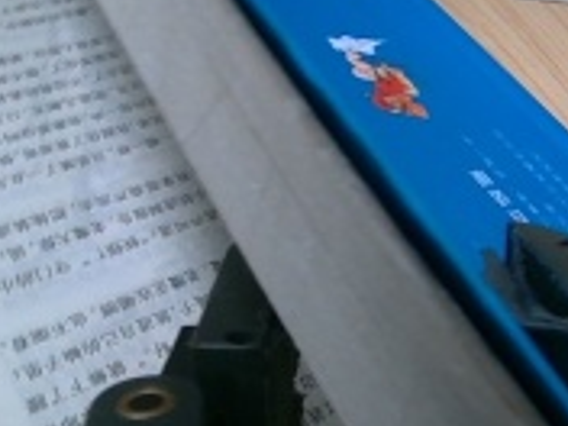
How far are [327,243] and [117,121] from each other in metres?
0.136

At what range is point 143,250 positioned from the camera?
17.8 centimetres

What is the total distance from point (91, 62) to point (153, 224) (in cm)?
6.3

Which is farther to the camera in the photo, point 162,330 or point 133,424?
point 162,330

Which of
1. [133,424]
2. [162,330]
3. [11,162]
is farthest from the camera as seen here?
[11,162]

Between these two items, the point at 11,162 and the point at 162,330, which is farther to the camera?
the point at 11,162

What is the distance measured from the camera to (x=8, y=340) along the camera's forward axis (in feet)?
0.518

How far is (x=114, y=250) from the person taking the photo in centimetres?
17.7

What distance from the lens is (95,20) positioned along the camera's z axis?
23.0cm

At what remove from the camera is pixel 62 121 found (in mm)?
201

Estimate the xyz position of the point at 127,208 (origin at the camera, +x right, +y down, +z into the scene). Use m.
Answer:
(-0.040, -0.001, 0.185)

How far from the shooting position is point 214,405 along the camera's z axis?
0.248ft

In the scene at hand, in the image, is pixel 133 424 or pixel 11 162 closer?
pixel 133 424

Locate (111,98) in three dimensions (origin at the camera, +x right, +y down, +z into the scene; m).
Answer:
(-0.049, -0.033, 0.209)

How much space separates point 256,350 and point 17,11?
0.618 feet

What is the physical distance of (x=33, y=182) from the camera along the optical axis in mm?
186

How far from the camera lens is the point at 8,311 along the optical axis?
0.162 metres

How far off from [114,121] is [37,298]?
61 millimetres

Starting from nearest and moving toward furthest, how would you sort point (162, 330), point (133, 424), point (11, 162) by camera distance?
1. point (133, 424)
2. point (162, 330)
3. point (11, 162)

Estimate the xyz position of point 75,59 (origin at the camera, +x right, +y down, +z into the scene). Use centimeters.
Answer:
(-6.2, -4.6, 21.7)

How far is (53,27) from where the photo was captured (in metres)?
0.225

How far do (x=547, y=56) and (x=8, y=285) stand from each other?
0.660 ft
